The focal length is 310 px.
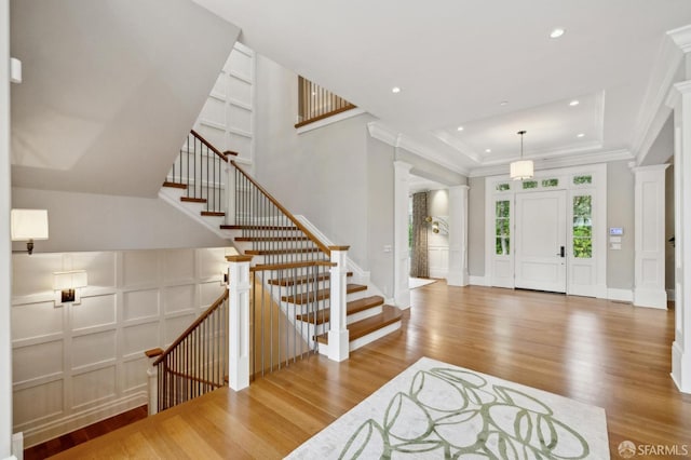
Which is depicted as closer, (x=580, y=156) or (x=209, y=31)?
(x=209, y=31)

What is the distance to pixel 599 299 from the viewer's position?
239 inches

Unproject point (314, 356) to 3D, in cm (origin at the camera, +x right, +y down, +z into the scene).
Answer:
(-32, 134, 332)

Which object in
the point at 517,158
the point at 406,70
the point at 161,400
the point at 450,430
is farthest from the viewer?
the point at 517,158

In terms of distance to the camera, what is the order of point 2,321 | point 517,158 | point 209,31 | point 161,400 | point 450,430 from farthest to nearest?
point 517,158 → point 161,400 → point 209,31 → point 450,430 → point 2,321

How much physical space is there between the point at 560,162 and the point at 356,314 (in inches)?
220

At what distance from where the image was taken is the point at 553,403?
2424mm

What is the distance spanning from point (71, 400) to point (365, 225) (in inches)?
194

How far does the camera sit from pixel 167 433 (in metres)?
2.05

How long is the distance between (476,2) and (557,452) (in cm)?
301

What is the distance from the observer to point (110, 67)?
2.37 m

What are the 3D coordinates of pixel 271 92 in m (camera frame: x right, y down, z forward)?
(-1.49, -2.76, 6.32)

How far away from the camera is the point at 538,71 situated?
3191 millimetres

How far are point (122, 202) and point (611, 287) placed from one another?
8251 millimetres

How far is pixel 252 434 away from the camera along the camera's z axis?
6.77 ft

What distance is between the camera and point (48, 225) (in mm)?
2957

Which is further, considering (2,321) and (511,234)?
(511,234)

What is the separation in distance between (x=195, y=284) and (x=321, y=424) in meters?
4.51

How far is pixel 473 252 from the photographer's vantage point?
25.3ft

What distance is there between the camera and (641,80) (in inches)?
130

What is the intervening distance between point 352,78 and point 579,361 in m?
3.77

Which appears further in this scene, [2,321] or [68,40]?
[68,40]

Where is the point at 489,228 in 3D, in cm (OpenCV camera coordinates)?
(343, -4, 750)
